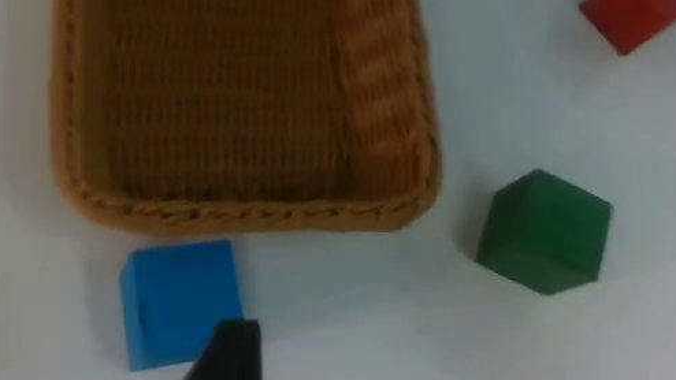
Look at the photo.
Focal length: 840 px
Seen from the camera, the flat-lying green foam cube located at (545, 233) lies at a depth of 0.46 m.
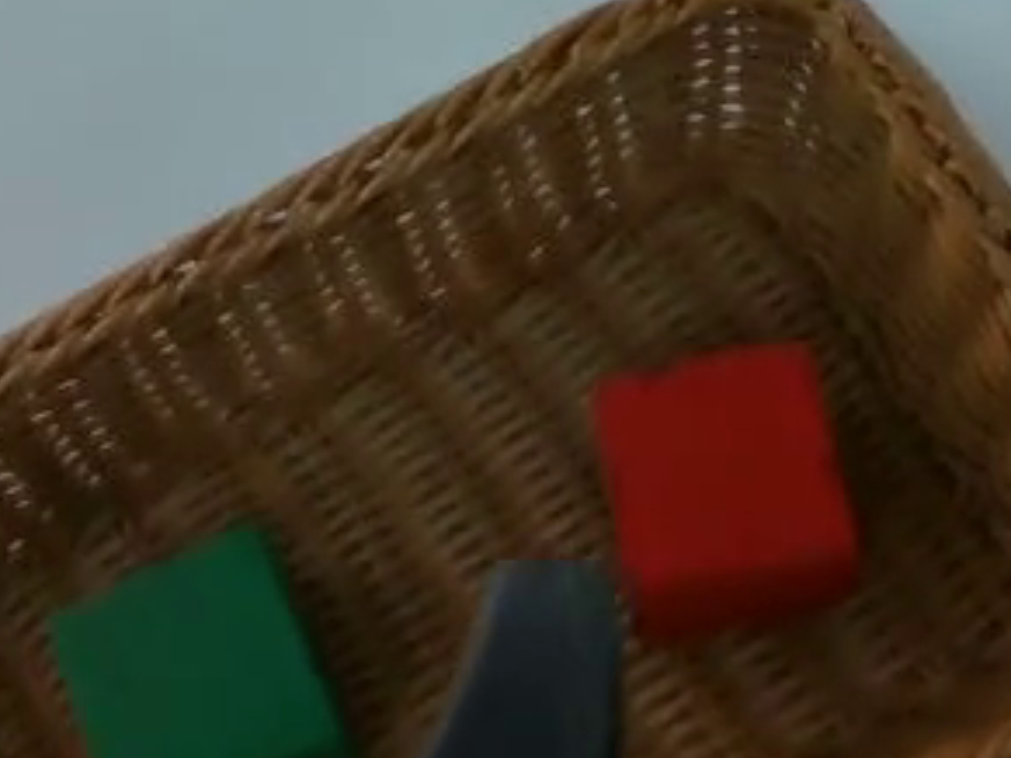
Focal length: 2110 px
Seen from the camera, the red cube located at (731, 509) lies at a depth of 0.45 m.
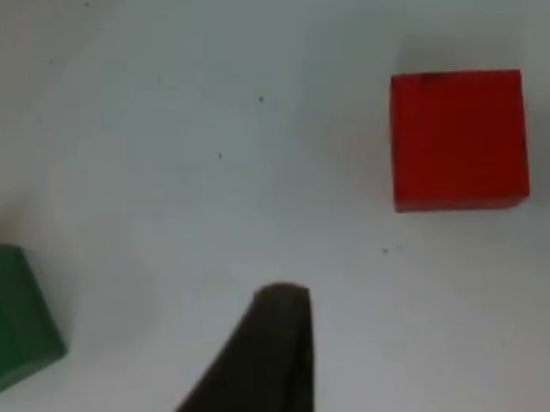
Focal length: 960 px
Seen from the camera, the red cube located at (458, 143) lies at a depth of 0.36 m.
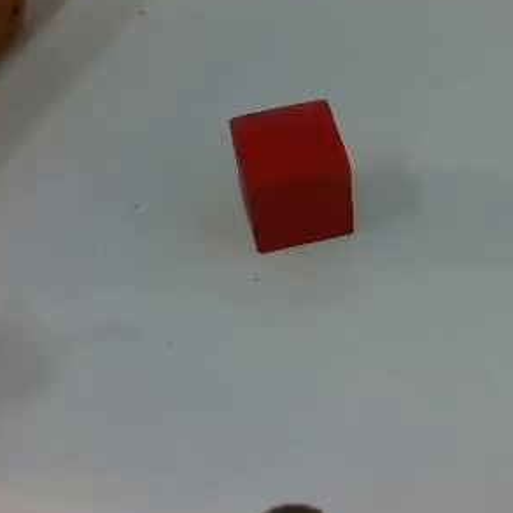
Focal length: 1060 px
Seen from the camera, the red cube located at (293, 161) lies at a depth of 0.49 m.
